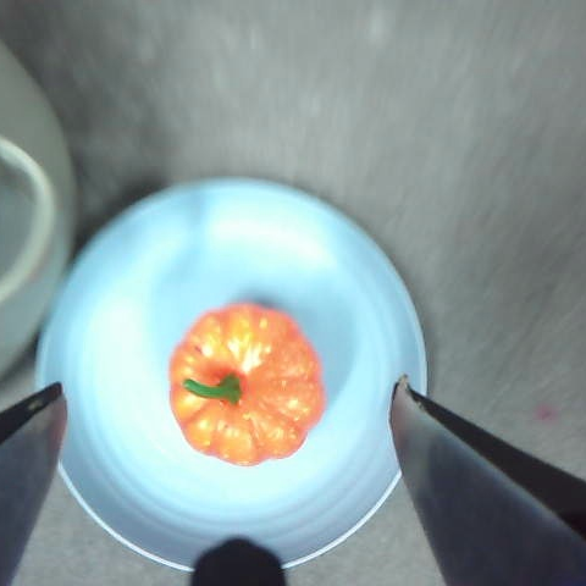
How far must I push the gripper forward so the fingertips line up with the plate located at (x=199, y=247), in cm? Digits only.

19

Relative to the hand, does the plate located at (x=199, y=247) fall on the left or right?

left

